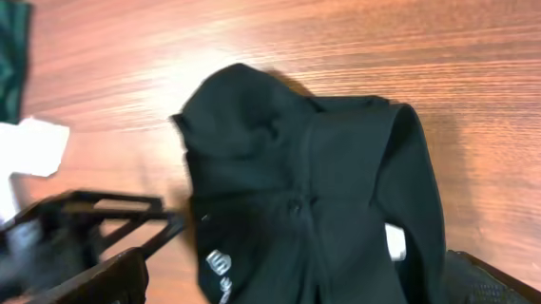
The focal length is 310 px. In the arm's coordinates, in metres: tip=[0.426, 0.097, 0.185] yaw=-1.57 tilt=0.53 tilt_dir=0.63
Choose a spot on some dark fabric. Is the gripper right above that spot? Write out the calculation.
Dark fabric: pixel (309, 165)
Where the gripper would land: (368, 193)
Offset right in the image ≈ -0.049 m
Offset up in the image ≈ 0.022 m
Image right, in the arm's axes = (cos(yaw), sin(yaw)) = (cos(-1.57), sin(-1.57)) = (0.001, -1.000)
Image up, in the arm's axes = (-sin(yaw), cos(yaw)) = (1.000, 0.001)
Move = offset right × image right + offset up × image up = -0.049 × (0.001, -1.000) + 0.022 × (1.000, 0.001) = (0.022, 0.049) m
Goal = tip + move = (0.426, 0.097) + (0.022, 0.049) = (0.448, 0.146) m
Distance to move = √(0.022² + 0.049²) = 0.054 m
Lined up (within 0.02 m)? 0.054 ≥ 0.02, so no
